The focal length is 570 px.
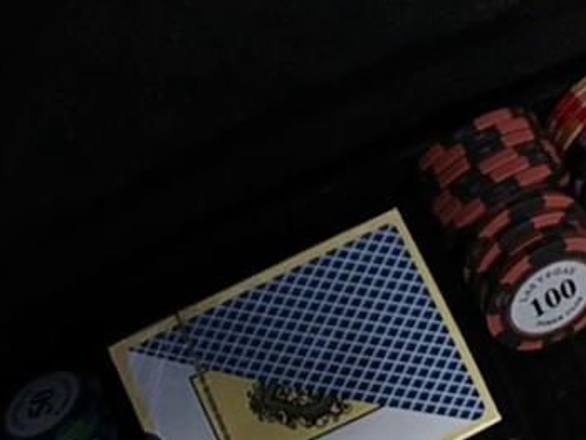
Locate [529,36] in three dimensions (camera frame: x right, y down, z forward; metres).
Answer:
(0.066, -0.053, 0.147)

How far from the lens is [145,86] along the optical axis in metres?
0.130

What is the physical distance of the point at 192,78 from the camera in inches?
5.24

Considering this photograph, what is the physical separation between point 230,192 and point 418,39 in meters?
0.065

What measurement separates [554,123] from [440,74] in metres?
0.036

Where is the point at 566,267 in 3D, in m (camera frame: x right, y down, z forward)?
(0.071, 0.011, 0.137)

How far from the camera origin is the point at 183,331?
6.00 inches

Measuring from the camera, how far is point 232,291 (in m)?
0.154

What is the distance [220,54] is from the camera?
13.2 cm

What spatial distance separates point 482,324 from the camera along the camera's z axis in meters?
0.147

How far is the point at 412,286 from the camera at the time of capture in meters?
0.149

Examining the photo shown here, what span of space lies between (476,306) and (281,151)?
66 millimetres

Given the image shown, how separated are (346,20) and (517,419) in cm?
11.2

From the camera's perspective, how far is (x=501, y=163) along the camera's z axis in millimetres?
134
